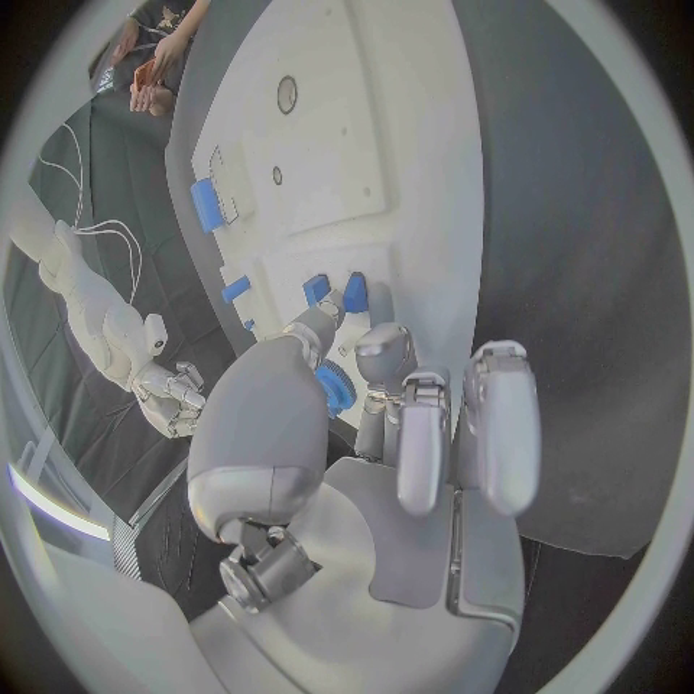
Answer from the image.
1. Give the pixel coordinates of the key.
This image doesn't seem to have a key in it.
